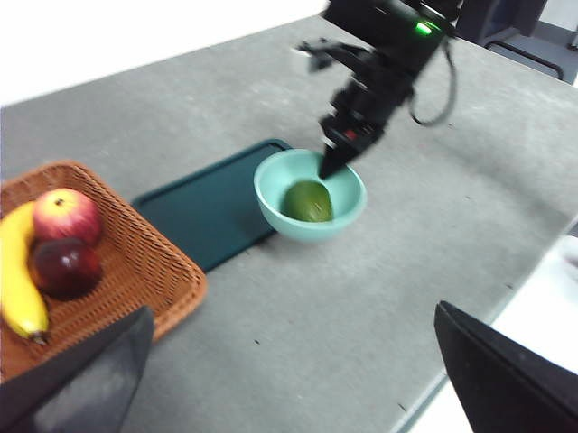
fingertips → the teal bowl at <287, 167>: 40.6 centimeters
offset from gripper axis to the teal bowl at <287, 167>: Left: 1.1 centimeters; down: 5.2 centimeters
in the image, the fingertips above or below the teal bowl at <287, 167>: Below
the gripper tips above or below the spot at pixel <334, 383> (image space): Above
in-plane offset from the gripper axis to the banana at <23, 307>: Left: 26.8 centimeters; down: 15.3 centimeters
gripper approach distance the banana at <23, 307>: 24.1 centimeters
